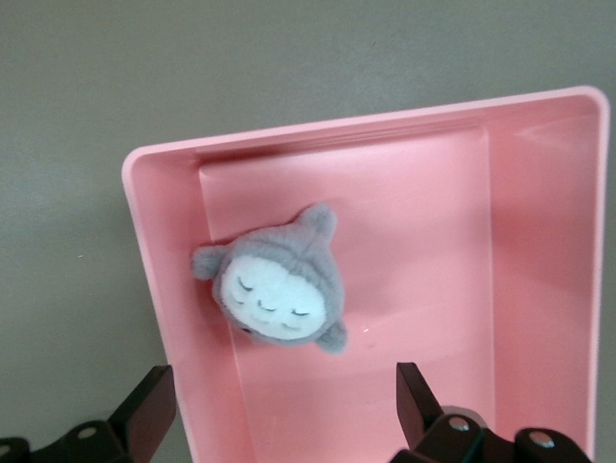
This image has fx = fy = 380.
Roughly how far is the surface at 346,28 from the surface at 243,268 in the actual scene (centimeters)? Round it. 18 cm
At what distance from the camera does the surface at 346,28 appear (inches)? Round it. 10 in
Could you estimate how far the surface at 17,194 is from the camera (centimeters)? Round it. 28 cm
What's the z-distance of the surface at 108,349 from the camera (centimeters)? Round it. 31 cm
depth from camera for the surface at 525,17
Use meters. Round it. 0.26 m
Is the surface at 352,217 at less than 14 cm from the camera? nope
